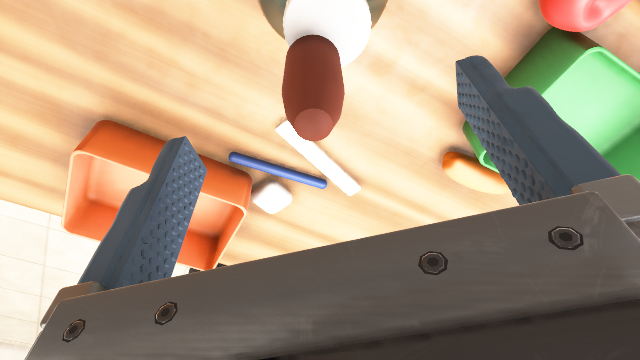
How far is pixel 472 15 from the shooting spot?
298 millimetres

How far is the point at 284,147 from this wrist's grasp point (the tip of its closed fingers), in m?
0.230

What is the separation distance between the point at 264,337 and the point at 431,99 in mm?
325

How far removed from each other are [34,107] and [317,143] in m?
0.268

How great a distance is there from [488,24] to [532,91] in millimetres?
232

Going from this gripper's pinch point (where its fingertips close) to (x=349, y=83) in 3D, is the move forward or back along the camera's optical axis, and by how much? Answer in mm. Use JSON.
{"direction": "forward", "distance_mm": 182}

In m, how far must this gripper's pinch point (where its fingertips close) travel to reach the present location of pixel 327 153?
0.234

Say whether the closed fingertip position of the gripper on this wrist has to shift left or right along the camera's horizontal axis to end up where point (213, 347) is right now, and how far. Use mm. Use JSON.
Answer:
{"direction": "left", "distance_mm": 17}

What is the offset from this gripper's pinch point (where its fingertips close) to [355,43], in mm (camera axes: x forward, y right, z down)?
(18, 17, -39)

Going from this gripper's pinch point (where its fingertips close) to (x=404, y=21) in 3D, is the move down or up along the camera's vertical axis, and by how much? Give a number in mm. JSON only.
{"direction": "up", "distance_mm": 105}

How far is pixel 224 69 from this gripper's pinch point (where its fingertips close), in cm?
20.4

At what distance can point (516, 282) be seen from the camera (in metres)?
0.055

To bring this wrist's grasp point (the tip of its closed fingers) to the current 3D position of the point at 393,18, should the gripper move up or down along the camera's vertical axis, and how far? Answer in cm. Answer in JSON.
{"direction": "up", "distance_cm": 10.6}

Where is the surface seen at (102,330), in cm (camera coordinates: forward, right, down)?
(7.2, -4.2, 2.9)

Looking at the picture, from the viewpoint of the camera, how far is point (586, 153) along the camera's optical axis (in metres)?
0.086

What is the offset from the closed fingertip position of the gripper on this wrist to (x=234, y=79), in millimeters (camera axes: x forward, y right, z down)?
(178, -76, -65)

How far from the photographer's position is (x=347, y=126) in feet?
1.197

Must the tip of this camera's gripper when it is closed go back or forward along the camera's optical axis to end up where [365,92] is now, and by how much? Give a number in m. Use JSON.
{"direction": "forward", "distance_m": 0.188}

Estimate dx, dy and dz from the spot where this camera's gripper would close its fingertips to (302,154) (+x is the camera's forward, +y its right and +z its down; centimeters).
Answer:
(22.5, -1.7, -0.2)

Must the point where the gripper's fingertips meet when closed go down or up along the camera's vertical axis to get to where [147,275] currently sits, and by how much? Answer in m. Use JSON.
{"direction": "down", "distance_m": 0.054}
